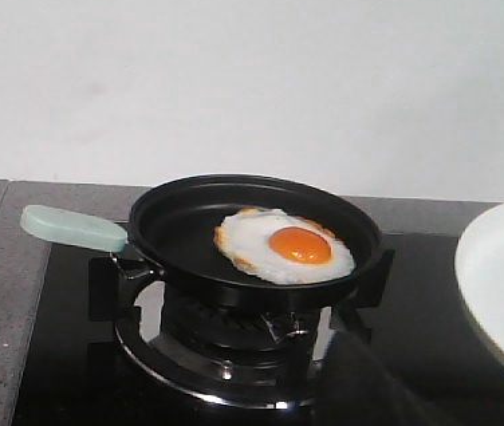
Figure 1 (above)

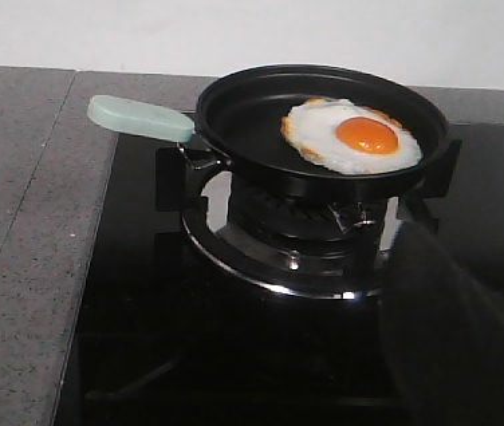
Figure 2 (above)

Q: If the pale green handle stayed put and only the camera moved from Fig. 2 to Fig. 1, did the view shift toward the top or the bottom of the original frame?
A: the top
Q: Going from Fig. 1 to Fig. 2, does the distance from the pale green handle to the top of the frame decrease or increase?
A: decrease
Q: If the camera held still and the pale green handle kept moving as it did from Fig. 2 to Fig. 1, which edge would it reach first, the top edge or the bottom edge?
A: the bottom edge
